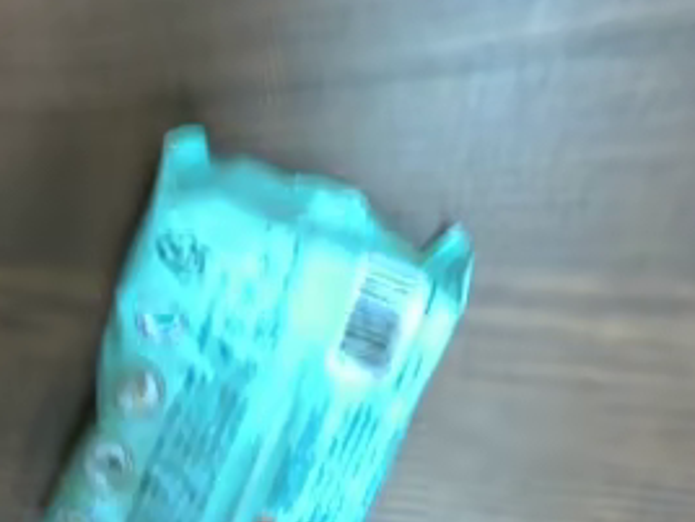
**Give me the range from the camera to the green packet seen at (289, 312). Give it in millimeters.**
187 mm.

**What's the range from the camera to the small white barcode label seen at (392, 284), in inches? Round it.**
7 in.

